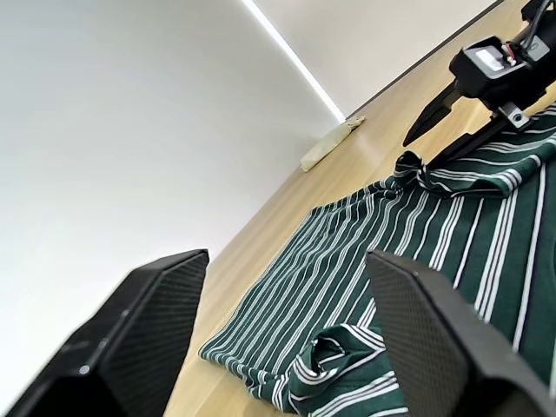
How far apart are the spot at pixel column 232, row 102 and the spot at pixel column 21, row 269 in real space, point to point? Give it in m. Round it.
0.67

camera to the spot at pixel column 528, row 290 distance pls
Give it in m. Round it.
0.15

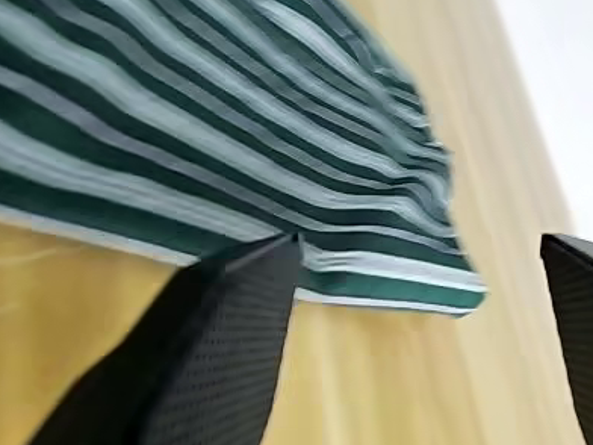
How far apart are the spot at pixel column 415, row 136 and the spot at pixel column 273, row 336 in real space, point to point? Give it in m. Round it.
0.28

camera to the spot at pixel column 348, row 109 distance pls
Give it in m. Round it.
0.30

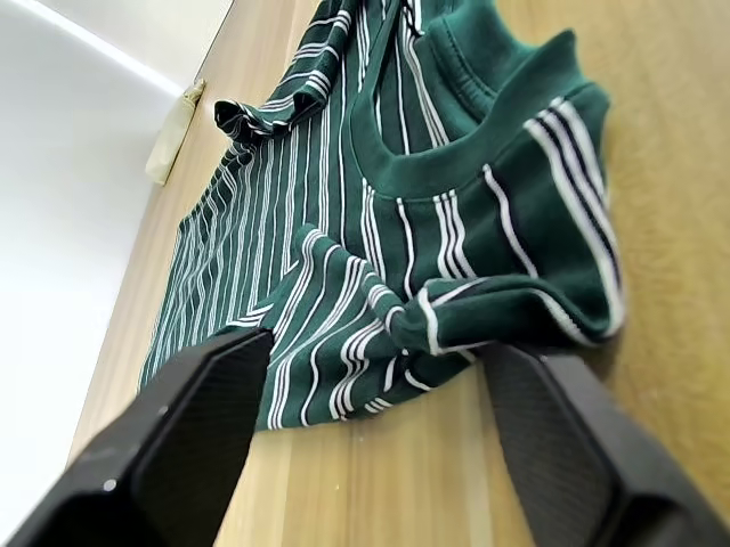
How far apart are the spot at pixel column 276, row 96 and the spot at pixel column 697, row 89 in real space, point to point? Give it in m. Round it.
0.29

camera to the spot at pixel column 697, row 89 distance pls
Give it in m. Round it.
0.09

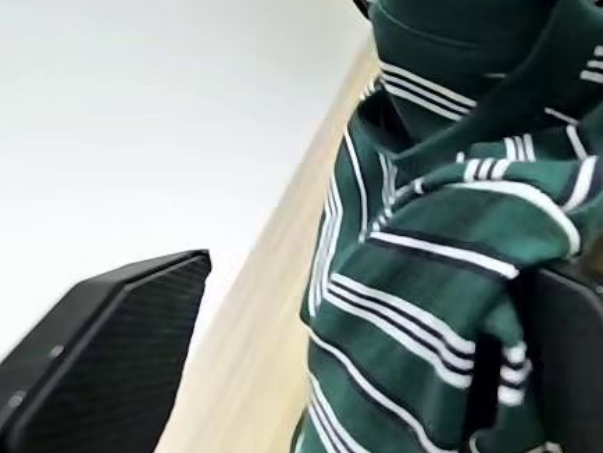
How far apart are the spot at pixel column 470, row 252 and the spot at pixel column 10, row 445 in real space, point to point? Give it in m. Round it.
0.09

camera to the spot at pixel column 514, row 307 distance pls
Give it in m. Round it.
0.09

